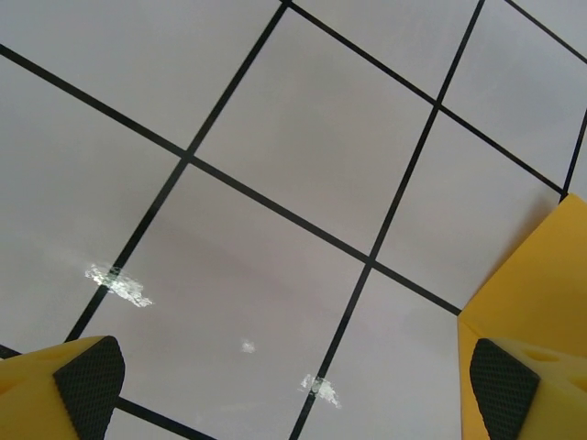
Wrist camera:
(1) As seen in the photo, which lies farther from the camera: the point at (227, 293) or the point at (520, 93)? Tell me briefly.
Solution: The point at (520, 93) sits farther back.
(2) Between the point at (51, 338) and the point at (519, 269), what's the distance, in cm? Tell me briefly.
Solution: Looks like 22.8 cm.
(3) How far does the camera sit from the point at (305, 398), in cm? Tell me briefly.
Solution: That's 16.0 cm.
